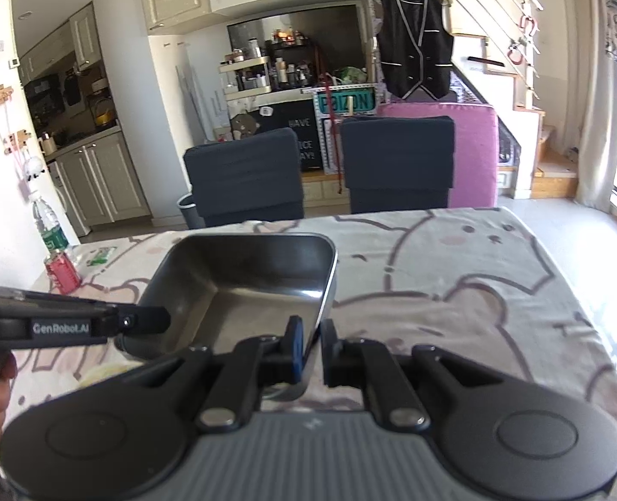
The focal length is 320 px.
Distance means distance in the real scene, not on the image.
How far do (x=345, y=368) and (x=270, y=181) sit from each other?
99.2 cm

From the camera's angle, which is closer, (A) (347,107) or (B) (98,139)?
(A) (347,107)

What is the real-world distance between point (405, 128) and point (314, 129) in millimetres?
1213

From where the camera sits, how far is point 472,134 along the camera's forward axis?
1623mm

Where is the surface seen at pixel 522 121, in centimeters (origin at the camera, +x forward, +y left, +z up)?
(171.3, -148.0, 89.6)

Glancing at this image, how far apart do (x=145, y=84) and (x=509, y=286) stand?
2338mm

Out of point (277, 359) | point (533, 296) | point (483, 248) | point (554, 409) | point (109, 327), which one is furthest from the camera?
point (483, 248)

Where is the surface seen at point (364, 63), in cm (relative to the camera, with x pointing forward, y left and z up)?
(203.2, -41.0, 137.6)

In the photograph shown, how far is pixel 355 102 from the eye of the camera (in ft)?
6.01

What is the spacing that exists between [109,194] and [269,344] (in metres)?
2.91

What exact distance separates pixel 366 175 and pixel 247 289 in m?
0.92

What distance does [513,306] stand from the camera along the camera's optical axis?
389mm

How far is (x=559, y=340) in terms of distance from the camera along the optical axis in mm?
320

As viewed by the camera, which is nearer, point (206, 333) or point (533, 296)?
point (206, 333)

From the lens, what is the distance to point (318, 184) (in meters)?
2.19

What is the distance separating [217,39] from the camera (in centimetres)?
202.3

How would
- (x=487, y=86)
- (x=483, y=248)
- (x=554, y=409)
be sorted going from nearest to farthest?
(x=554, y=409) < (x=483, y=248) < (x=487, y=86)

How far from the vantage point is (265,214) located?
110.8 cm

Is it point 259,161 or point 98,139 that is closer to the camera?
point 259,161

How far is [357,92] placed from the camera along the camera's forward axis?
179.2 cm

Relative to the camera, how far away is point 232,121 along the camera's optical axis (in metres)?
2.06

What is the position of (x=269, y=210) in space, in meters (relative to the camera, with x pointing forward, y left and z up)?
(1.100, 0.135, 0.139)

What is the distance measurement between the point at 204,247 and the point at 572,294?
0.52 meters
